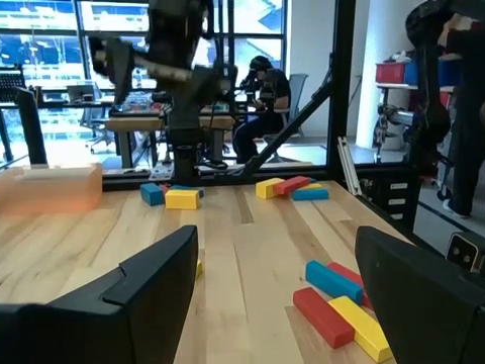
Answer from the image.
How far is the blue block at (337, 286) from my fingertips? ~29.1 centimetres
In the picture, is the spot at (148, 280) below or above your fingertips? below
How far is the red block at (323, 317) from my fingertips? ~25.1 centimetres
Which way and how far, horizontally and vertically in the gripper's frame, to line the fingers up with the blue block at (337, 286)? right by 8.9 centimetres and down by 17.8 centimetres
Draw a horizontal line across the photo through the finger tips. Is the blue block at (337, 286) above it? no
